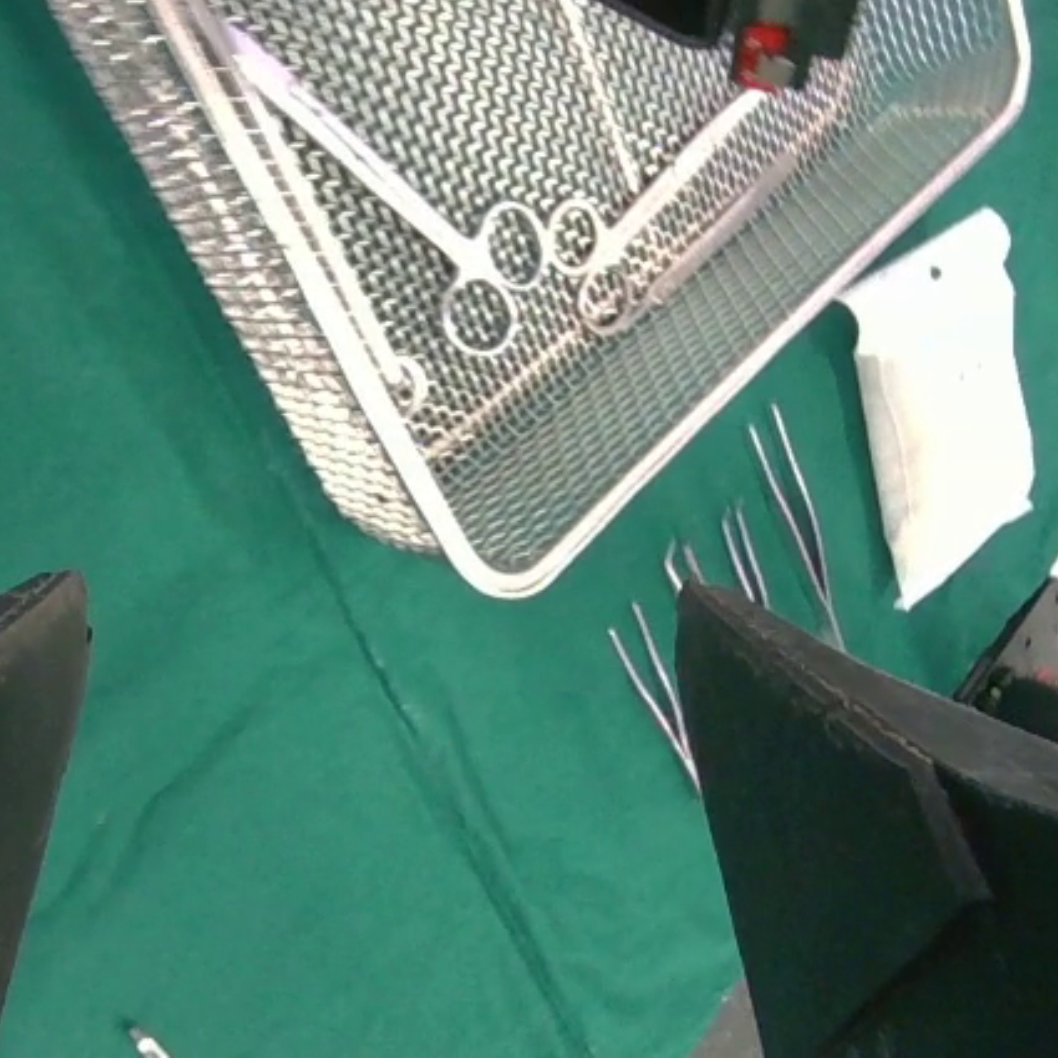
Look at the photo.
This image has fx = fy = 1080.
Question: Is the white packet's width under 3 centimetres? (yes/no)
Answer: No.

